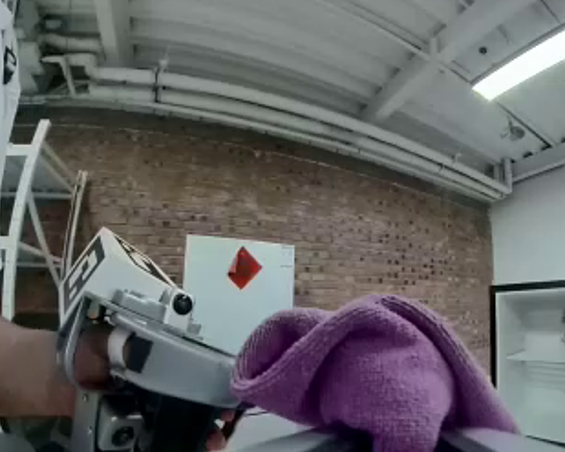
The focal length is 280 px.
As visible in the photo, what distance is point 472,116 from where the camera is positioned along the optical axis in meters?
1.977

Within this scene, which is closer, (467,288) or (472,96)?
(472,96)

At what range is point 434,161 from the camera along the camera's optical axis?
219.2 centimetres

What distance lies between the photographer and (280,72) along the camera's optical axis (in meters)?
2.029

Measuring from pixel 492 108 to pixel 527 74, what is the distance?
86.2 centimetres

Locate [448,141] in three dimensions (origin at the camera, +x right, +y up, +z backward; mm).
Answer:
(1521, 900, -2363)

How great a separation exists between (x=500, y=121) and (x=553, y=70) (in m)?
0.703

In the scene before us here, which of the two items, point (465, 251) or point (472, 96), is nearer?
point (472, 96)

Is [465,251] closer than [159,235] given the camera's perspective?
No

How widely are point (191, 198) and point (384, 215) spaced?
1481mm

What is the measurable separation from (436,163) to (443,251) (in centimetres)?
85.8

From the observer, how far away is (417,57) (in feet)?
5.156

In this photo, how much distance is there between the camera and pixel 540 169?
79.82 inches

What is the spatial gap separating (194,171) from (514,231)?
3110mm

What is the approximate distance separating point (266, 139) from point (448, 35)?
4.602 feet

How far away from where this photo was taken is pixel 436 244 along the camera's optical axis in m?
2.340

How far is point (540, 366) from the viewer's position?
1.665ft

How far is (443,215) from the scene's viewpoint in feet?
8.065

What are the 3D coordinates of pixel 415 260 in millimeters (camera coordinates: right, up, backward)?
(1156, -283, -2238)

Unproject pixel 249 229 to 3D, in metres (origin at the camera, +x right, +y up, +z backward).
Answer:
(-0.221, -0.023, -1.984)

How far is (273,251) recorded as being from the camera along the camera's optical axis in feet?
4.503
